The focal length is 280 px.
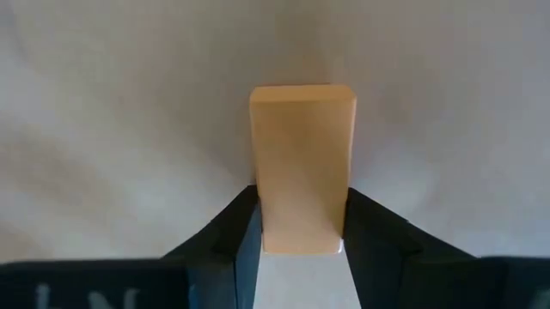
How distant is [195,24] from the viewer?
89mm

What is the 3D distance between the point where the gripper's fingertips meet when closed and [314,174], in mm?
24

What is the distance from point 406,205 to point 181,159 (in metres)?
0.094

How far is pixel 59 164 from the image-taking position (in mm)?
115

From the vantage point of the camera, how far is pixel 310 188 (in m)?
0.090

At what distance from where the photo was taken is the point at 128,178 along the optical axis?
116mm

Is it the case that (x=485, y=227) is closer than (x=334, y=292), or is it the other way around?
(x=485, y=227)

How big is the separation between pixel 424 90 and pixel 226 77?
0.224 feet

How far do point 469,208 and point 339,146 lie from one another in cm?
7.5

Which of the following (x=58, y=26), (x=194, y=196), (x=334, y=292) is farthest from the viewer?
(x=334, y=292)

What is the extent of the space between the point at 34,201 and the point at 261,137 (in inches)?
4.57

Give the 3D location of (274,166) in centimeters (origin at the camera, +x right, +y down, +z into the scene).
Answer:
(0.0, 0.4, 8.7)

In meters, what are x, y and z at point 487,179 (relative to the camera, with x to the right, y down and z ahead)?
(0.084, 0.011, 0.109)

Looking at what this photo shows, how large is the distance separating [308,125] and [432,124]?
0.051m

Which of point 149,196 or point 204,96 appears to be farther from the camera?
point 149,196

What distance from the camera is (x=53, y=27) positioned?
9.1cm

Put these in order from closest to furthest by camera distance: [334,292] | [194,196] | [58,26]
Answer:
1. [58,26]
2. [194,196]
3. [334,292]

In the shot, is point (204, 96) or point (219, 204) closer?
point (204, 96)

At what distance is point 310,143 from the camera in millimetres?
83

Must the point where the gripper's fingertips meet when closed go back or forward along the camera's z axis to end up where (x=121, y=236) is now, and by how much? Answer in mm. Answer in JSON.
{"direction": "forward", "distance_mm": 22}

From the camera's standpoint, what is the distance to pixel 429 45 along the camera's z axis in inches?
3.48

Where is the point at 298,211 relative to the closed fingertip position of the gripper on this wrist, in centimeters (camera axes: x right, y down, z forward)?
(-0.2, 0.1, -1.5)

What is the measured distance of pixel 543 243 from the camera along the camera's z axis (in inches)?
4.78

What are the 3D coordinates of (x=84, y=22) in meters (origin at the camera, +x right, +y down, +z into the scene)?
(-0.063, -0.043, 0.090)

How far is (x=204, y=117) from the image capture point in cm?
10.3

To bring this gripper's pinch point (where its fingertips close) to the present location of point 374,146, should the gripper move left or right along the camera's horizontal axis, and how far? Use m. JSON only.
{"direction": "right", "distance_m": 0.027}

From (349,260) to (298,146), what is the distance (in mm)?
43
